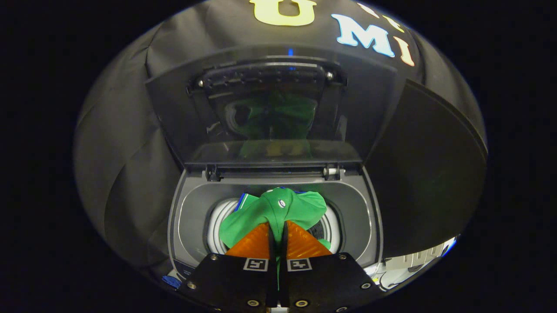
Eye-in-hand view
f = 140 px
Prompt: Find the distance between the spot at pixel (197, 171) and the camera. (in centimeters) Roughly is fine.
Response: 26 centimeters

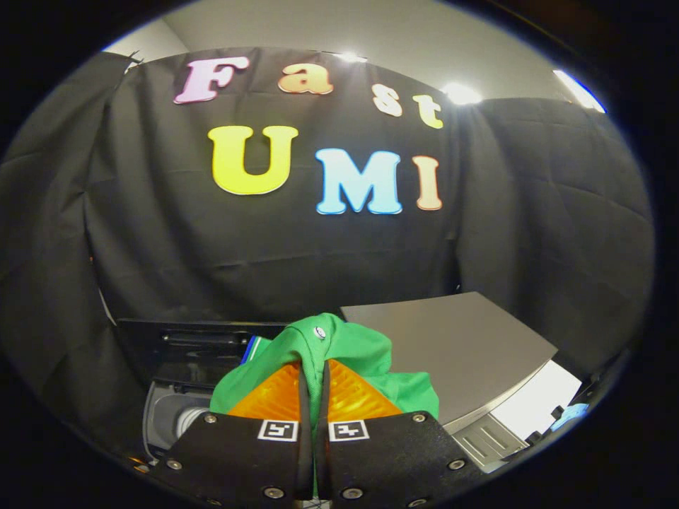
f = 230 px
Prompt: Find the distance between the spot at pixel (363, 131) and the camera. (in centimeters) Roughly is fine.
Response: 89 centimeters

